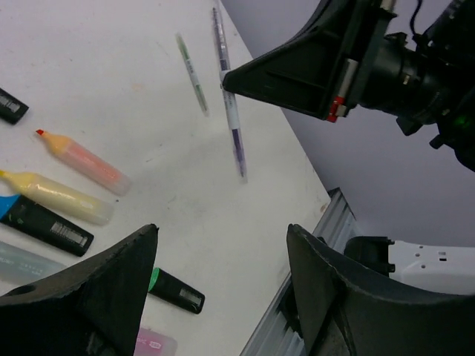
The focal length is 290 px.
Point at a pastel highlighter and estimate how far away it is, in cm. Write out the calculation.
Position in the image: (61, 146)
Opposite edges: (76, 169), (89, 150)
Apparent span = sqrt((89 - 76)^2 + (169 - 150)^2) = 23 px
Actual span ≈ 2.4 cm
Distance = focal length * actual span / apparent span = 290 * 2.4 / 23 = 30.3 cm
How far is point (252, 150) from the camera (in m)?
0.541
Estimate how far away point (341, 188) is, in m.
0.744
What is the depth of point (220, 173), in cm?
45.8
